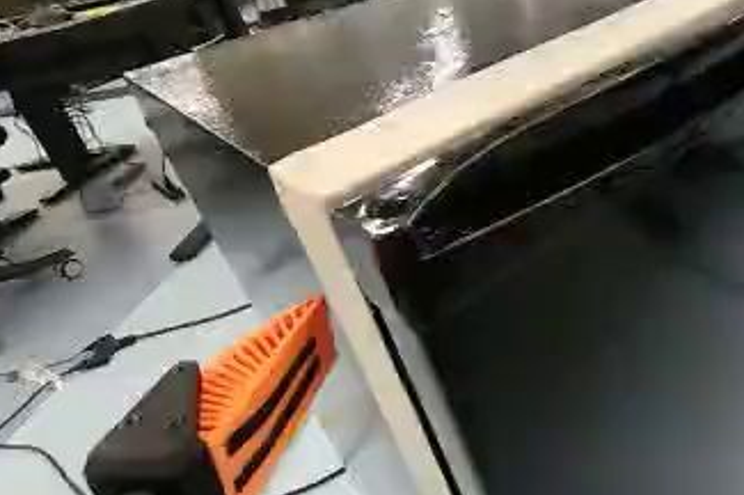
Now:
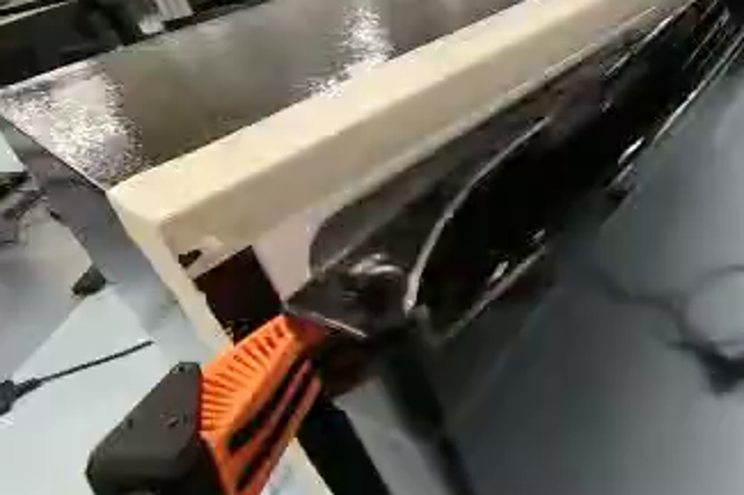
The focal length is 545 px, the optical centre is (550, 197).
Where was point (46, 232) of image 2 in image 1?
[148, 202]
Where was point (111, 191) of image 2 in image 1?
[271, 166]
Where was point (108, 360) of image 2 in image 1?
[202, 323]
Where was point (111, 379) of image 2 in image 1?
[201, 341]
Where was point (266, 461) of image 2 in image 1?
on the gripper
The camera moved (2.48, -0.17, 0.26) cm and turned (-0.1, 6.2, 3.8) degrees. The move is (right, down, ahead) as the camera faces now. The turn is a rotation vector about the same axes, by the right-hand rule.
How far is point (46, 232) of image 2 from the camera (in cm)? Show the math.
In image 1: (148, 202)
Lens distortion: too large to triangulate
Depth by eye ~ 215.9 cm
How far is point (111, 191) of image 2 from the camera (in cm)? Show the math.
In image 1: (271, 166)
Lens distortion: small
With the camera's turn undone = (271, 166) rotated by (0.1, -6.2, -3.8) degrees = (190, 185)
Parallax in x = 190 - 111 = 79 px
Pixels from centre = 190 - 550 = -360 px
Depth = (focal length * move right - pixels from centre * move ahead) / parallax = (545 * 2.48 - (-360) * 0.26) / 79 = (1351.6 - (-93.6)) / 79 = 1445.2 / 79 = 18.3 cm
